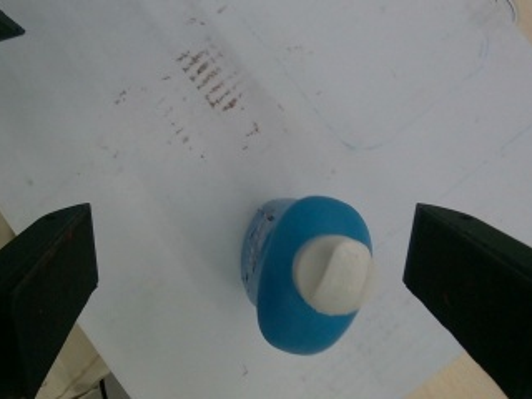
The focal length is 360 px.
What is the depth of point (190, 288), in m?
0.336
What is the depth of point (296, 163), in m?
0.341
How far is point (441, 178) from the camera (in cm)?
33.7
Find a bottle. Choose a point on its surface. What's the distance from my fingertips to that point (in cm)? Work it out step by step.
Where the fingertips would meet: pixel (244, 220), depth ≈ 11.2 cm
Bottle: pixel (308, 248), depth ≈ 15.8 cm
Ahead = object depth − fingertip depth = 15.8 − 11.2 = 4.6 cm
Right of the fingertips ≈ 3.2 cm
Down from the fingertips ≈ 1.5 cm
Straight-line distance = √(ahead² + right² + down²) = √(4.6² + 3.2² + 1.5²) = 5.8 cm
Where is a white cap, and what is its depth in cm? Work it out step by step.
Pixel: (334, 268)
Opposite edges: (334, 236), (334, 315)
Apparent size = 315 − 236 = 79 px
Physical size ≈ 3.4 cm
Depth = focal length × physical size ÷ apparent size = 360 × 3.4 ÷ 79 = 15.5 cm
